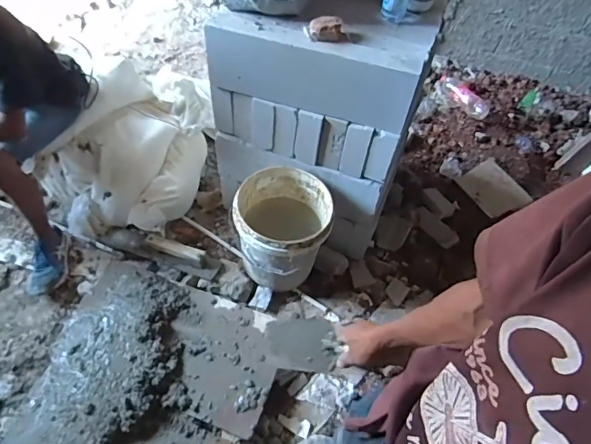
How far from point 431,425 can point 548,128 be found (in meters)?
2.52

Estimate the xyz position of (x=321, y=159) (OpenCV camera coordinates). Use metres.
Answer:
(0.083, -0.205, 1.472)

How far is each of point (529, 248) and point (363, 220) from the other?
128.6 centimetres

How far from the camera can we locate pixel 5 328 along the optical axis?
1.56m

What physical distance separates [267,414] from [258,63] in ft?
3.56

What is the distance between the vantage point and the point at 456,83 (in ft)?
8.26

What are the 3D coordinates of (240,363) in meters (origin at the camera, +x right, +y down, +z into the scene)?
(-0.179, 0.460, 1.458)

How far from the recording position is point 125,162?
5.856 feet

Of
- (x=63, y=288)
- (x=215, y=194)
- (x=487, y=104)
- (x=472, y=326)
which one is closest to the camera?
(x=472, y=326)

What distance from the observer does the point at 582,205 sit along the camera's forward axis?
28.2 cm

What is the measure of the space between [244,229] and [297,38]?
568 mm

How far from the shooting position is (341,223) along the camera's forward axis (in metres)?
1.71

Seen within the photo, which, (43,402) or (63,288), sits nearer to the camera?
(43,402)

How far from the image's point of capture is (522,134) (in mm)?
2406

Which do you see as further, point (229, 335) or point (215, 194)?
point (215, 194)

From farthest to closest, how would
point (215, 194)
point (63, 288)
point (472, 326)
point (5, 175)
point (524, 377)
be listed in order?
point (215, 194), point (63, 288), point (5, 175), point (472, 326), point (524, 377)

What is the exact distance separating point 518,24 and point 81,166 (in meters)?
2.29

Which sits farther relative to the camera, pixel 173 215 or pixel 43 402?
pixel 173 215

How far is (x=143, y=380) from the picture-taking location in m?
1.37

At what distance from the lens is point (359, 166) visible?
1450 millimetres

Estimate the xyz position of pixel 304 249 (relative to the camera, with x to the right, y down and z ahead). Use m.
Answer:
(0.026, 0.085, 1.392)

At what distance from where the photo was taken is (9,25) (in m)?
1.32

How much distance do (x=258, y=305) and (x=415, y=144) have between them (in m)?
1.19
